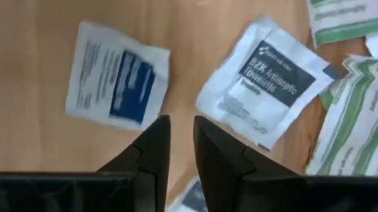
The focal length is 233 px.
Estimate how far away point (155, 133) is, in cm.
8.4
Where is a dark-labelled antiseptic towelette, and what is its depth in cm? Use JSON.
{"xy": [266, 84], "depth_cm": 11.9}
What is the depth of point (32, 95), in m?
0.12
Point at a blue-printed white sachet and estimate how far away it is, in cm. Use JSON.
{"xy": [115, 84], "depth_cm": 11.6}
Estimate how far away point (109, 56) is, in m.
0.11
